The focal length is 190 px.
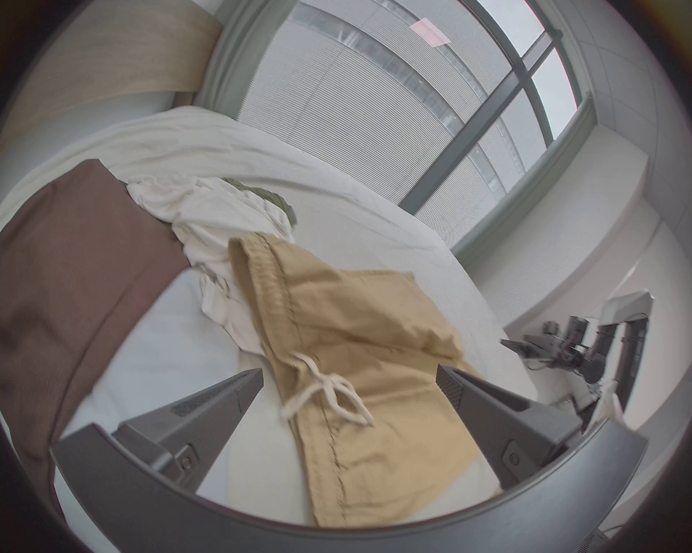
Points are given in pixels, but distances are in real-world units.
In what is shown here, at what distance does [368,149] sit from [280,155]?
73.4cm

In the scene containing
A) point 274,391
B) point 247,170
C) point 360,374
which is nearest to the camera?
point 274,391

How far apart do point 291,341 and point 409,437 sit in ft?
0.692

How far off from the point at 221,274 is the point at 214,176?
0.920 feet

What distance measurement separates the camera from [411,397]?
0.753ft

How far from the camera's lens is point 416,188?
1348 mm

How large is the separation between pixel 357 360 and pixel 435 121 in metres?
1.546

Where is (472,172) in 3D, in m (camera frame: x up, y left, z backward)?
(0.852, -1.033, -1.213)

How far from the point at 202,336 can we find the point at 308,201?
0.417m

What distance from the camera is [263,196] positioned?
12.10 inches

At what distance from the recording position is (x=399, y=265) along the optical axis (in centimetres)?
52.6

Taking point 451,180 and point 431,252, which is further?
point 451,180

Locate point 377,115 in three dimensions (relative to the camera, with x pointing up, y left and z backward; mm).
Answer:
(1014, -205, -935)

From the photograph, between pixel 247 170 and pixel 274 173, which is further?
pixel 274 173

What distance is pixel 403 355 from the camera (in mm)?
250

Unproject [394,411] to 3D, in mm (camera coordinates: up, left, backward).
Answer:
(-180, -66, -212)

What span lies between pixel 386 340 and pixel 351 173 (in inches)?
49.49

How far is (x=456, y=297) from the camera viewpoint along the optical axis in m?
0.655

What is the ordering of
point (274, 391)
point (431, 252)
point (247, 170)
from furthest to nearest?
point (431, 252) → point (247, 170) → point (274, 391)

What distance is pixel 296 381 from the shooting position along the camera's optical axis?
0.163 meters

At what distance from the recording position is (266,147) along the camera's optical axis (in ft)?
1.960

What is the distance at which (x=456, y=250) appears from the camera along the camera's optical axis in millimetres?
1652

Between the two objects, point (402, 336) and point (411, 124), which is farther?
point (411, 124)
